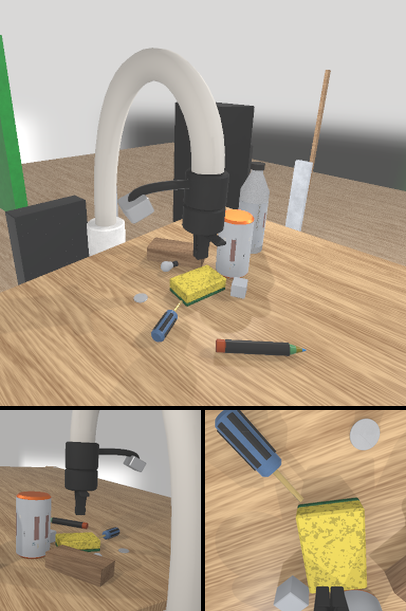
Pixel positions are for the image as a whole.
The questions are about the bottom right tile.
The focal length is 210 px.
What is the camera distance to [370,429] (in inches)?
6.31

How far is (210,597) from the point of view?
0.243 m

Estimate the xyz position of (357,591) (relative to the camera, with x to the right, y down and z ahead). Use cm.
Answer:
(5.7, 8.9, 22.3)

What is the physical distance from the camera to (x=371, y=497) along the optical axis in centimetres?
18.6

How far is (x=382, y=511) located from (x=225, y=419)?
5.93 inches

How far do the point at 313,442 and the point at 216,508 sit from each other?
0.354ft

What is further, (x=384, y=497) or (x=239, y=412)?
(x=384, y=497)

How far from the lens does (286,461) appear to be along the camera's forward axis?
0.575 ft

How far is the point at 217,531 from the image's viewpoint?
0.675 ft

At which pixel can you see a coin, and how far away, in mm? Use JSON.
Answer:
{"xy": [364, 434], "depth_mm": 162}

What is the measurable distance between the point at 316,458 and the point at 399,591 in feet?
0.476

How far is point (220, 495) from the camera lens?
0.622 ft

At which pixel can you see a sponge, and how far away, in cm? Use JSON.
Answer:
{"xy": [333, 543], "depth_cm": 17.7}

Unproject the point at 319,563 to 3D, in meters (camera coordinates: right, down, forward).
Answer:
(0.013, 0.048, 0.186)

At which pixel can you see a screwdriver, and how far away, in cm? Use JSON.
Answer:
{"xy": [251, 446], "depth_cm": 15.0}

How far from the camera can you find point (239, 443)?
0.149 metres

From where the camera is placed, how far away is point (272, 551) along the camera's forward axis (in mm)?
214

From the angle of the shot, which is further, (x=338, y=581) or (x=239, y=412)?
(x=338, y=581)

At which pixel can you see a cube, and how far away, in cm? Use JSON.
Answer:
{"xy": [291, 595], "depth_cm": 20.4}

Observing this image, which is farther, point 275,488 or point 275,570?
point 275,570

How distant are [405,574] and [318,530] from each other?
0.100 meters
